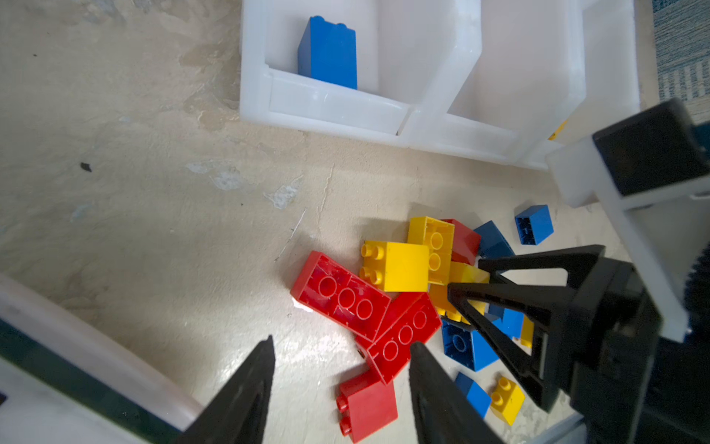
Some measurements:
Flicking between left and right images of a stereo camera here, which would appear to jump more: the blue lego at (533, 221) or the red lego at (329, 289)?
=> the red lego
After the wrist spins the camera 360 degrees about its viewing axis, where does the blue lego at (533, 221) appear, left or right?
=> right
Would it be correct to say the blue lego at (533, 221) sits farther from the lens than the red lego at (329, 289)?
=> yes
Seen from the camera, does reaching the yellow brick at (395, 267) from its left put the hand between the blue lego at (533, 221) and the yellow brick at (395, 267)?
=> no
In pixel coordinates with the origin at the top-left and y increasing downward, which has the larger y value: the red lego at (329, 289) or the blue lego at (533, 221)?
=> the red lego
